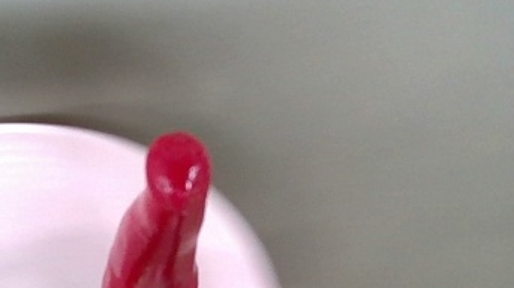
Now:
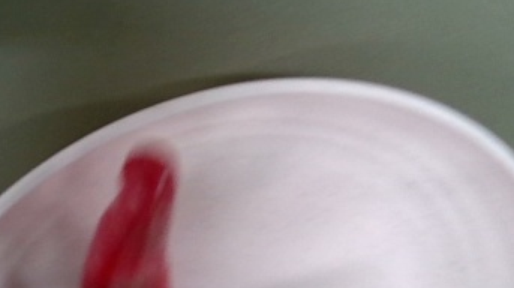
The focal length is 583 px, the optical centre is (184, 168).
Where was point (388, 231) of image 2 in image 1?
hidden
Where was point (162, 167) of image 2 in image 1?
moved
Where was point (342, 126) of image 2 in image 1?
[91, 161]
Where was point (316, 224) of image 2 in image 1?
[84, 232]
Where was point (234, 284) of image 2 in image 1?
[21, 271]
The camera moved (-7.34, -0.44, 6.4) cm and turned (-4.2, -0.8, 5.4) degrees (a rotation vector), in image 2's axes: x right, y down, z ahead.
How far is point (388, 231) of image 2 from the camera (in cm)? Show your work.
Match in image 1: hidden, so can't triangulate
Depth ≈ 17.5 cm
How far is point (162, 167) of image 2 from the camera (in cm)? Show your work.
Match in image 1: it moved, so can't triangulate
Depth ≈ 15.2 cm
